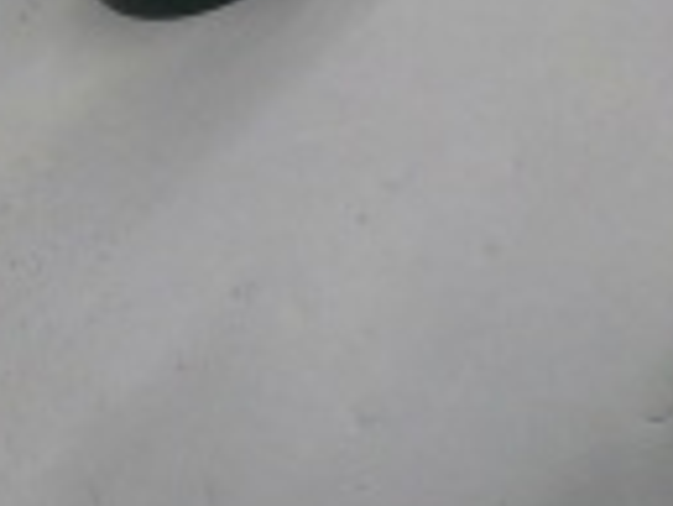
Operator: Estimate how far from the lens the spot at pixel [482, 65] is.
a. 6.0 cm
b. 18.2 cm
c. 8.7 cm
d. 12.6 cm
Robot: b. 18.2 cm
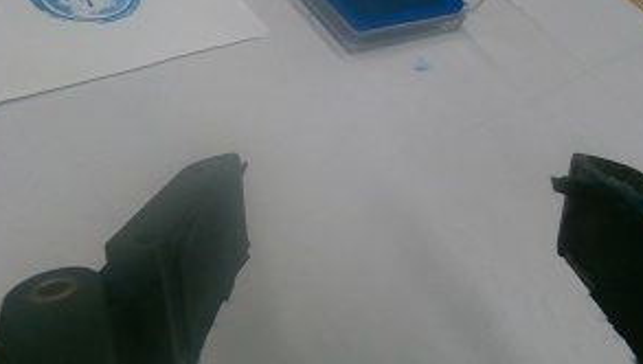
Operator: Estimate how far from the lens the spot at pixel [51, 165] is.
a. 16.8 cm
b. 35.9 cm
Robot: a. 16.8 cm
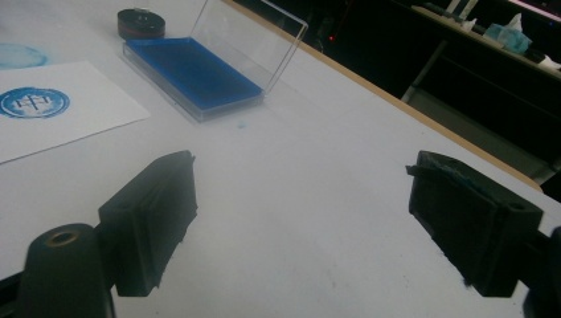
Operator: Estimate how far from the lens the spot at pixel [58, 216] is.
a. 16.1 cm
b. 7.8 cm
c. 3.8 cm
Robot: a. 16.1 cm
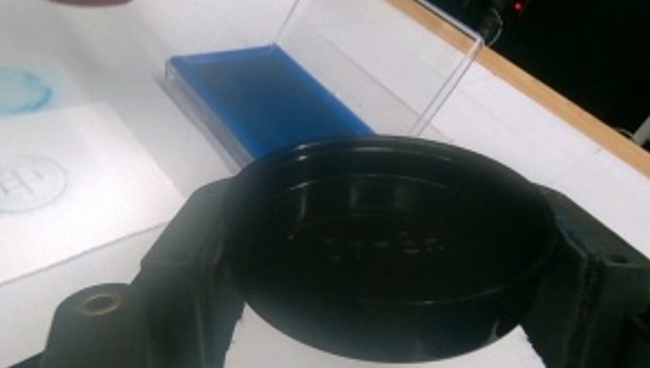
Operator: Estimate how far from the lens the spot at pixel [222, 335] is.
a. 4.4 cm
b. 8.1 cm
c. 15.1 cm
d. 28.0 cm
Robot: b. 8.1 cm
